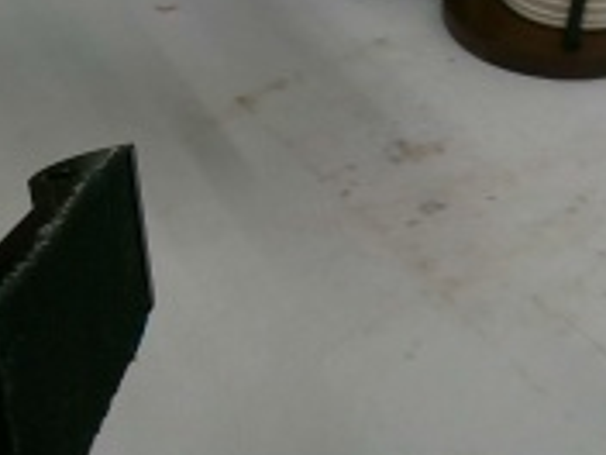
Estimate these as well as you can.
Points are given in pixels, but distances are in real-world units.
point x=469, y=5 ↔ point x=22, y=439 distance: 29.2 centimetres.
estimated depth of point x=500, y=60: 30.4 centimetres.
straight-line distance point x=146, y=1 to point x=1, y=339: 32.9 centimetres.
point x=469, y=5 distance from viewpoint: 32.3 centimetres.
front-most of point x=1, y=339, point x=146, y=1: Point x=1, y=339.
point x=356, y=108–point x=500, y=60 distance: 6.5 centimetres.
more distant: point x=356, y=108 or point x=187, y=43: Point x=187, y=43.
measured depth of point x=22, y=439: 7.6 centimetres.
